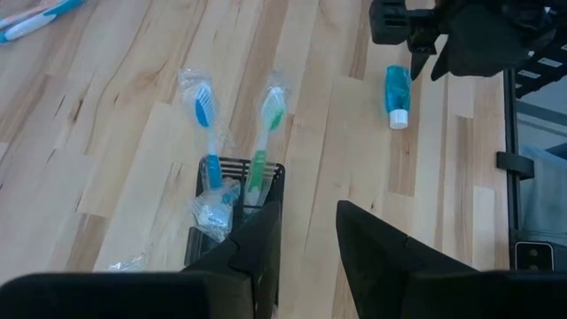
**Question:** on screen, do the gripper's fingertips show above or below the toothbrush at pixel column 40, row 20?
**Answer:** below

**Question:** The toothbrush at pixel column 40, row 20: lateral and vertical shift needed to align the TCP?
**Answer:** left 0.315 m and up 0.100 m

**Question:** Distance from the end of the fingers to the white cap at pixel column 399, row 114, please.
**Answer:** 0.322 m

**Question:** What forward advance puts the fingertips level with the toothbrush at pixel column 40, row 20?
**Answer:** 0.294 m

